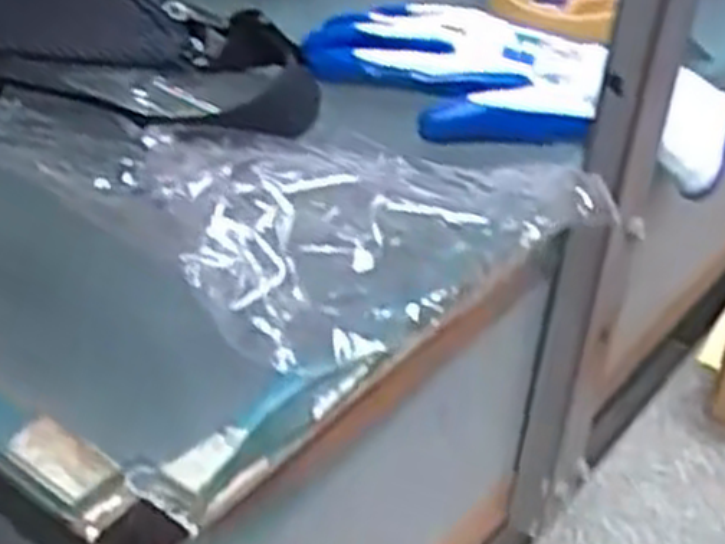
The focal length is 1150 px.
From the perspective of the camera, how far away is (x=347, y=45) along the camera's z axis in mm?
549

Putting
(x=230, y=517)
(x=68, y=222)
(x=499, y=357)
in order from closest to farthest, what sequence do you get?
(x=230, y=517), (x=68, y=222), (x=499, y=357)

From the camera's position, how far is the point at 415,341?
15.81 inches

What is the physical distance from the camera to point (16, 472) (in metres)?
0.362

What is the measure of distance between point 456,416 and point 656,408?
26.8cm

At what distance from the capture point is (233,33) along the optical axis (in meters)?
0.541

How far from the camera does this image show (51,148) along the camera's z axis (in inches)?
18.06

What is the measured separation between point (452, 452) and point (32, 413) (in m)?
0.215

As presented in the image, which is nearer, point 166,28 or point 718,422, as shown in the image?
point 166,28

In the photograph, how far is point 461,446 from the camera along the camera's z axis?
1.749 feet

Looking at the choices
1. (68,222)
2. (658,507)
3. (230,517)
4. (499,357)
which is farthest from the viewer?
(658,507)

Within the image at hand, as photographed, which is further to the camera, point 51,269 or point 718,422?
point 718,422

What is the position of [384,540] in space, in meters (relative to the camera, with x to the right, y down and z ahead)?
(0.010, 0.116, 0.499)

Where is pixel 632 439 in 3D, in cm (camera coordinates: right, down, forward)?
(16.4, 10.2, 70.8)

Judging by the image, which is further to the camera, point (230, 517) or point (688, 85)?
point (688, 85)

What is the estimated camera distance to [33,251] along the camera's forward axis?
1.583 feet

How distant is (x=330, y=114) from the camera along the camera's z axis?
21.07 inches

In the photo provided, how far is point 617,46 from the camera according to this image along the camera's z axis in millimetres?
433

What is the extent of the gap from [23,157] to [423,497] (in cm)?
22.9

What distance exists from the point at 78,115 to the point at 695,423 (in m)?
0.441

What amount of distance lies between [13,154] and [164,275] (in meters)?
0.089

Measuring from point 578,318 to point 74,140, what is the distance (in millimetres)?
224

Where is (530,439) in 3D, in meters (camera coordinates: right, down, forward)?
(0.080, 0.080, 0.557)
